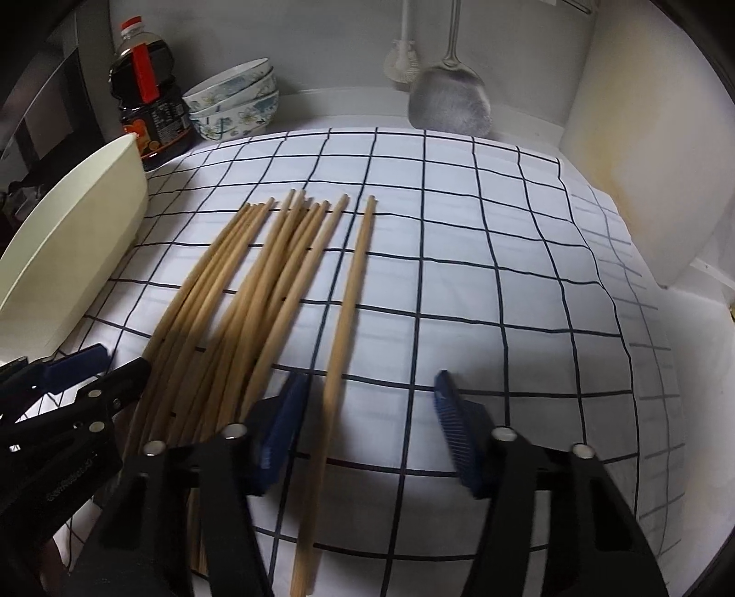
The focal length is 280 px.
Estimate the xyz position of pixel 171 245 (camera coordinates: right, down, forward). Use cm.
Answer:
(-15.6, -5.3, 17.9)

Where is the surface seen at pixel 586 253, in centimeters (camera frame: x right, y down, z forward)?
(17.0, -4.6, 16.9)

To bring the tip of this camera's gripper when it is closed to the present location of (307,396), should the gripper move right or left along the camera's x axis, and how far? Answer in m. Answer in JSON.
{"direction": "left", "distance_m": 0.029}

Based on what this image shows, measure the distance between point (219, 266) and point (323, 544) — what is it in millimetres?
165

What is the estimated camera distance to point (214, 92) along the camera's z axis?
0.196 m

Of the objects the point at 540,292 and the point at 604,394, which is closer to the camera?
the point at 604,394

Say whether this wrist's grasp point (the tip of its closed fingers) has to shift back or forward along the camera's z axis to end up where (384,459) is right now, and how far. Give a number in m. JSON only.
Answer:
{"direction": "back", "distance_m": 0.022}

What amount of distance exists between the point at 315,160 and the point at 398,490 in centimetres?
25.4

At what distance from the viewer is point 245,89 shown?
8.32 inches

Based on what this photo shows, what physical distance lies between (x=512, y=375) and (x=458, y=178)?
167 mm

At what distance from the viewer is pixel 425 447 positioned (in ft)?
0.359

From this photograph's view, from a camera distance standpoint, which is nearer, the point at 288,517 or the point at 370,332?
the point at 288,517

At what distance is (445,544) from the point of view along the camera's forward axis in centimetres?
8.4

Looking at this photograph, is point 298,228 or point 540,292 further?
point 298,228

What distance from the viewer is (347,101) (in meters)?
0.307

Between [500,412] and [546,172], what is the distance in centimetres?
23.7

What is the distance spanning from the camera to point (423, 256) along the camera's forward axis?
167 millimetres

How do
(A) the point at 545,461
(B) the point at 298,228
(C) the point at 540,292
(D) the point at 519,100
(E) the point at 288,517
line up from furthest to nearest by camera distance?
(D) the point at 519,100 → (B) the point at 298,228 → (C) the point at 540,292 → (E) the point at 288,517 → (A) the point at 545,461

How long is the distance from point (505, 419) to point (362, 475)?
69mm

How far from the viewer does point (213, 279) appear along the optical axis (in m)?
0.156

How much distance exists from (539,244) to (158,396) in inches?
10.30

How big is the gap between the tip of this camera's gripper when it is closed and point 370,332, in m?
0.029

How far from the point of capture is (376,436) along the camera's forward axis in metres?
0.113

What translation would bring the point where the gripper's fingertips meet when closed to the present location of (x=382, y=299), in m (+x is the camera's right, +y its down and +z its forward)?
(0.006, -0.044, 0.021)

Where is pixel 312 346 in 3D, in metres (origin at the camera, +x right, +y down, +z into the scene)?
(-0.027, 0.016, 0.135)

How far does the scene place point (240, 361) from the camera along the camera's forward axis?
127 mm

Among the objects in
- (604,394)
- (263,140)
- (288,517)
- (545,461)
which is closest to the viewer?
(545,461)
